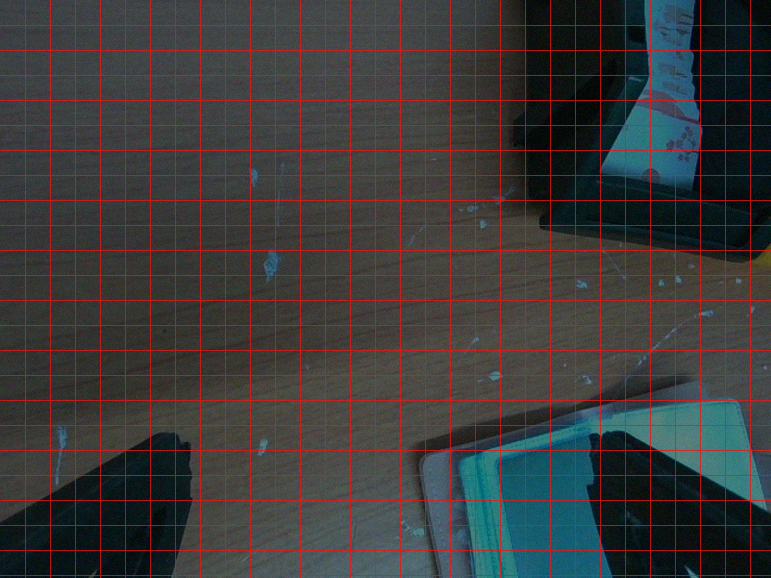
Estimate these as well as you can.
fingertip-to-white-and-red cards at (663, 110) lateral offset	144 millimetres to the right
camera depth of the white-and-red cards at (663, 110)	245 millimetres
